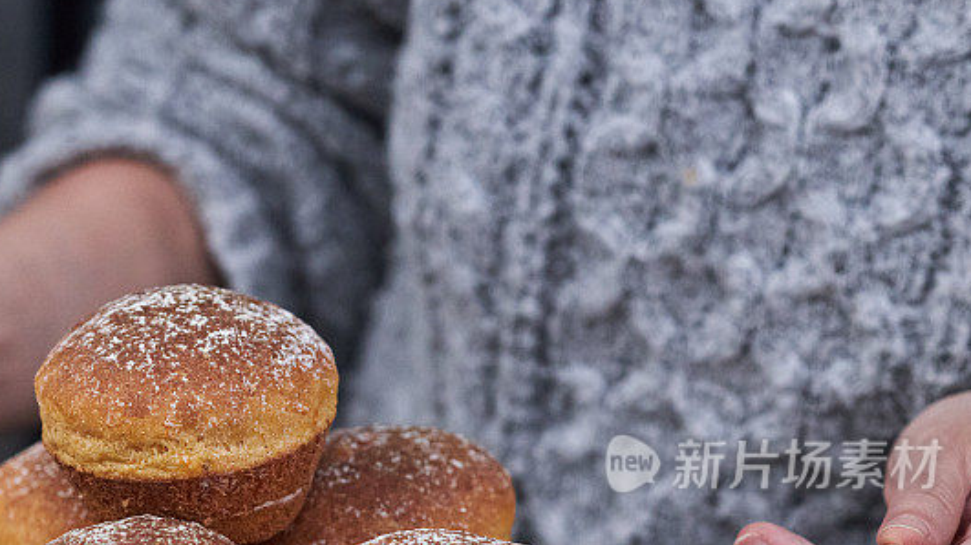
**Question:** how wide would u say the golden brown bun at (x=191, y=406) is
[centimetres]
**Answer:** It's about 8.6 cm across.

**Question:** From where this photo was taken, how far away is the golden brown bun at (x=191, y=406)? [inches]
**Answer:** 22.7 in from the camera.

